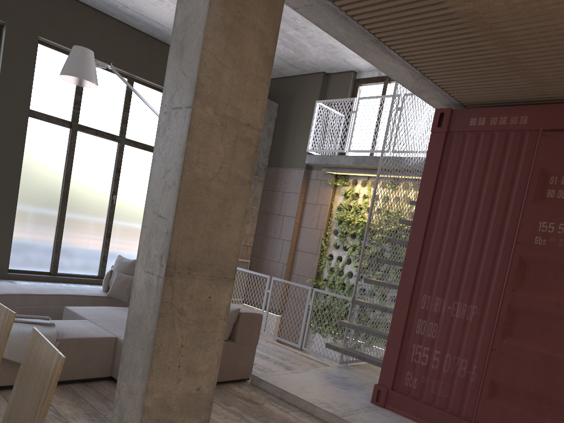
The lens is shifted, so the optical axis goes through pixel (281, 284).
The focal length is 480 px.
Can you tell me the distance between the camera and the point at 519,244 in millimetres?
4188

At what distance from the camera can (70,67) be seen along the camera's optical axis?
562cm

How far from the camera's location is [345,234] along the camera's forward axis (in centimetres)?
951

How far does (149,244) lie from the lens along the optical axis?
2.86m

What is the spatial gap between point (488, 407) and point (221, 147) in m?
3.27

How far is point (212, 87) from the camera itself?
8.89ft

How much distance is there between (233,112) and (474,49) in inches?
76.9

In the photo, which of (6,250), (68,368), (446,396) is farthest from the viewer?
(6,250)

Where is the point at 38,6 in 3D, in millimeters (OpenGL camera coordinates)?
(-4134, 4705, -8192)

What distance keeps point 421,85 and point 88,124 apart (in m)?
7.15

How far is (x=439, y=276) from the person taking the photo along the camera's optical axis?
4.75m

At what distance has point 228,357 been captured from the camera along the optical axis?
5107 mm

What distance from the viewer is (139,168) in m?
10.3

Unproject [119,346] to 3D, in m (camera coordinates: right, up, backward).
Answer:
(-1.53, -0.59, -4.54)

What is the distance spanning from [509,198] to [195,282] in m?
3.05

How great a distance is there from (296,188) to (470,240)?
603cm

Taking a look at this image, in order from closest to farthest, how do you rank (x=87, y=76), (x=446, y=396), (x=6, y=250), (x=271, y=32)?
(x=271, y=32)
(x=446, y=396)
(x=87, y=76)
(x=6, y=250)

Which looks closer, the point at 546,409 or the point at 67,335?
the point at 546,409

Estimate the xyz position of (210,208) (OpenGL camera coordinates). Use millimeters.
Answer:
(-423, 450, -2866)

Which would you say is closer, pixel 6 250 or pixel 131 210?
pixel 6 250

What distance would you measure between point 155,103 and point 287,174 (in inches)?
125

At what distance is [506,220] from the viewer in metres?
4.35

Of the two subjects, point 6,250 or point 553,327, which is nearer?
point 553,327
